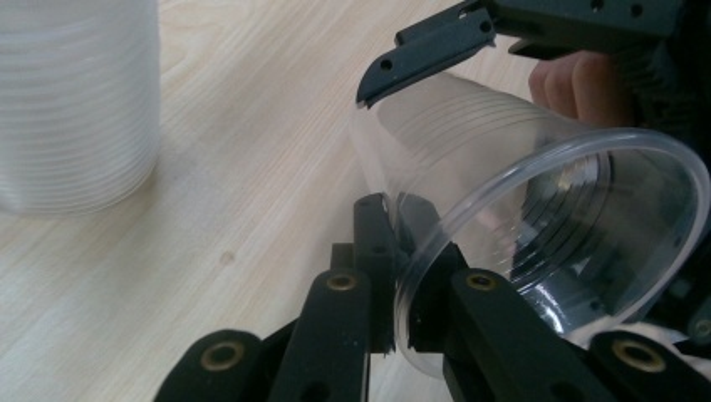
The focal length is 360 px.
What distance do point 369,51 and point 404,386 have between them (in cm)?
21.5

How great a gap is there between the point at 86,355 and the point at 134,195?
0.06 metres

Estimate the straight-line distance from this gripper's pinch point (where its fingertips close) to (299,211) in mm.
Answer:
81

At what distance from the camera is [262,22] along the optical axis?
0.736ft

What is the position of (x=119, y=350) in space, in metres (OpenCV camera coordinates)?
(-0.084, 0.054, 0.129)

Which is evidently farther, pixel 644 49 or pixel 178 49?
pixel 178 49

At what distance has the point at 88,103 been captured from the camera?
96 mm

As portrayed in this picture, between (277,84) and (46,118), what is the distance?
13.0 centimetres

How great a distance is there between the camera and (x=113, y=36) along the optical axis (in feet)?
0.28

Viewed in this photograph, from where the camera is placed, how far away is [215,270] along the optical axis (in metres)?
0.15

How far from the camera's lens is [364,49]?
10.16 inches

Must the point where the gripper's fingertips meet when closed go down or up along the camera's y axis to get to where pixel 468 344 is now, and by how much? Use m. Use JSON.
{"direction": "down", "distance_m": 0.018}

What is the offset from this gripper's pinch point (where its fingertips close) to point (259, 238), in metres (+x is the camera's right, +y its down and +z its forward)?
(-0.055, 0.011, 0.057)

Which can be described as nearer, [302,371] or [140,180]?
[302,371]

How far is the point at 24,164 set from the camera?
0.11 m

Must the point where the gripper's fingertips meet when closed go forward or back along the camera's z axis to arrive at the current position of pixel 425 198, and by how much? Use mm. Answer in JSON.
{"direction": "back", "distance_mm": 26}

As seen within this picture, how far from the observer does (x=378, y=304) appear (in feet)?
0.26

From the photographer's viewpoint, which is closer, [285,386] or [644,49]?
[285,386]

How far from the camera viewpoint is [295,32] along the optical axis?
0.23 metres

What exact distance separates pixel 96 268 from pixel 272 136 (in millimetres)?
100

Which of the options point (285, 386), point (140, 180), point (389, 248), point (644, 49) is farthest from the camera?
point (140, 180)

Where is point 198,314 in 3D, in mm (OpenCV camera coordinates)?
(-62, 46, 145)

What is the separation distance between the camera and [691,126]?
0.10 meters

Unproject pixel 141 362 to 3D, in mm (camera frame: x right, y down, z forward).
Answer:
(-77, 59, 131)

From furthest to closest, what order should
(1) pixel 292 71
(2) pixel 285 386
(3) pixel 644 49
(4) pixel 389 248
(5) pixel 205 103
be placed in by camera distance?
1. (1) pixel 292 71
2. (5) pixel 205 103
3. (3) pixel 644 49
4. (4) pixel 389 248
5. (2) pixel 285 386

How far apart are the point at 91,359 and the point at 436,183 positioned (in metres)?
0.13

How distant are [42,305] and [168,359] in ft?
0.15
